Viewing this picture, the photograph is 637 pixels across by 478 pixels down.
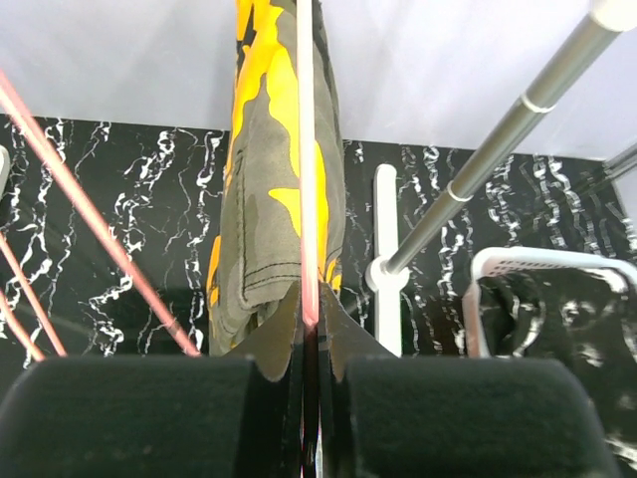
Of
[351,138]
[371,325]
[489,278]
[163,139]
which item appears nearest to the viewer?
[489,278]

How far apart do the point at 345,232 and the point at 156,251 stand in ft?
0.910

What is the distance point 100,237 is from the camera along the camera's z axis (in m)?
0.528

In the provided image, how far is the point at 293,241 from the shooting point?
0.662 ft

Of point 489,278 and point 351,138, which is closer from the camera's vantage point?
point 489,278

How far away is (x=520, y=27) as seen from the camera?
484 millimetres

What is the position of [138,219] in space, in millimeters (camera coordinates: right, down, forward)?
(-261, -33, 556)

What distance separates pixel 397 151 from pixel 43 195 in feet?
1.827

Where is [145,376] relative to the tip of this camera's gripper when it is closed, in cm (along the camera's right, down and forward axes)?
(-1.3, -0.8, -11.6)

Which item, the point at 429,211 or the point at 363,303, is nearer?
the point at 429,211

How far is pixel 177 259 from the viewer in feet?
1.783

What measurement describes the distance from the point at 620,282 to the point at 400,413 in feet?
1.981

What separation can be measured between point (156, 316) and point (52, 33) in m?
0.369

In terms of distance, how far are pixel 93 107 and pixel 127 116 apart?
4.8 cm

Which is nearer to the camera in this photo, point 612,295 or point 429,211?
point 429,211

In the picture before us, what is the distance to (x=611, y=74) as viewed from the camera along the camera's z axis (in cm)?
56.4

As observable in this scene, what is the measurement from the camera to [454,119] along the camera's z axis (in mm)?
642

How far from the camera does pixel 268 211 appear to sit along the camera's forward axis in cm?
21.1

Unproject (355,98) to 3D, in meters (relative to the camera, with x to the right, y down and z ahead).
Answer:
(0.054, -0.219, 0.586)

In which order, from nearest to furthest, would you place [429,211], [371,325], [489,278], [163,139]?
1. [429,211]
2. [489,278]
3. [371,325]
4. [163,139]

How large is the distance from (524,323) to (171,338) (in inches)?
16.81

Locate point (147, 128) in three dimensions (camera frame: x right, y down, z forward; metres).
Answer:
(-0.276, -0.182, 0.617)

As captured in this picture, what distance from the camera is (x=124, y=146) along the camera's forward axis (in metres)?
0.598

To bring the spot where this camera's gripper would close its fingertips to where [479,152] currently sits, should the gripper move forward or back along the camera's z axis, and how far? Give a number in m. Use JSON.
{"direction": "forward", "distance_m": 0.154}

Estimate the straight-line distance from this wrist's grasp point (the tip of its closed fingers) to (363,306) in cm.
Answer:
42.6

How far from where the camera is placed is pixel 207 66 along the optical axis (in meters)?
0.520

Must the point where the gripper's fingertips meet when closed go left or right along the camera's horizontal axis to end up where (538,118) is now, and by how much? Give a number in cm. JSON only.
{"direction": "right", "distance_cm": 14.7}
